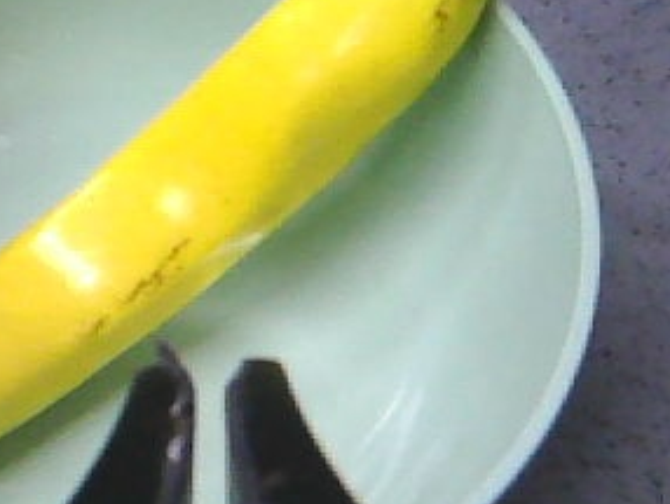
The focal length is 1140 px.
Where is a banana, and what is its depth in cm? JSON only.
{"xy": [366, 29], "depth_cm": 25.0}
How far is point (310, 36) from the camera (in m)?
0.255
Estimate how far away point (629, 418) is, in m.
0.306
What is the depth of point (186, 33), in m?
0.315
